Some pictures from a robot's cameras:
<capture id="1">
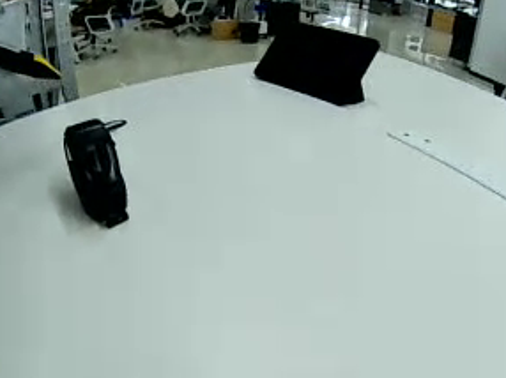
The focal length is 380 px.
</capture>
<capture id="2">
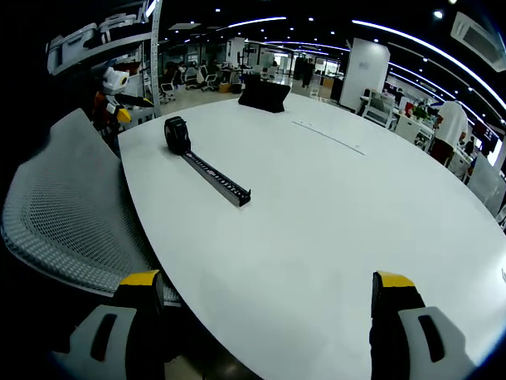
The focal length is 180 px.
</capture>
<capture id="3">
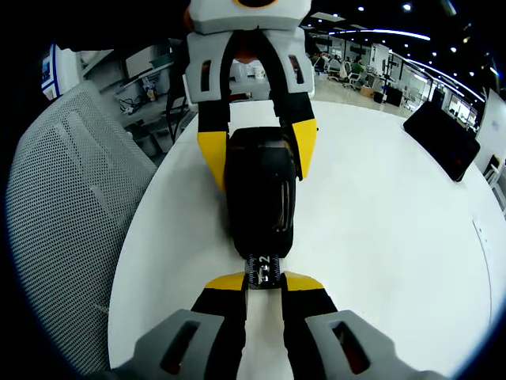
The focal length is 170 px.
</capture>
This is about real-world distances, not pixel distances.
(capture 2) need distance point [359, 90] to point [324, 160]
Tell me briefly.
approx 540.9 centimetres
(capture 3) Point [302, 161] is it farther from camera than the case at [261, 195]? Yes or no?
Yes.
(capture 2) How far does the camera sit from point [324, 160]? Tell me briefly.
It's about 42.7 centimetres away.
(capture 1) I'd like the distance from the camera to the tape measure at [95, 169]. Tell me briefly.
It's about 33.0 centimetres away.
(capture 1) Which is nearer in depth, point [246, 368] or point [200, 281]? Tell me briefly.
Point [246, 368] is in front.
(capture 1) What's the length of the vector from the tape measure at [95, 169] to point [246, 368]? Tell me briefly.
It's about 22.5 centimetres.
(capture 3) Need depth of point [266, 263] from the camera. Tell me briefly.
I'd estimate 11.6 centimetres.
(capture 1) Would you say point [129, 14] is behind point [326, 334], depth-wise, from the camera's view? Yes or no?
Yes.
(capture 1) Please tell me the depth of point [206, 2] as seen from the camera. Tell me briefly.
Around 493.0 centimetres.
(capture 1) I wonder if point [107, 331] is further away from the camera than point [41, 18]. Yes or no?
No.
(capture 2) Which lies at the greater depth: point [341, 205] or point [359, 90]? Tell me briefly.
It's point [359, 90].
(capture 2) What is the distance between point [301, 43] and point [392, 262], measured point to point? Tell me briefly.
Best guess: 729.0 centimetres.
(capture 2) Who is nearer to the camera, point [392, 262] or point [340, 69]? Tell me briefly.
Point [392, 262], by the look of it.
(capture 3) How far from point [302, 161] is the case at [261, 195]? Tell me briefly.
It's about 5.1 centimetres.
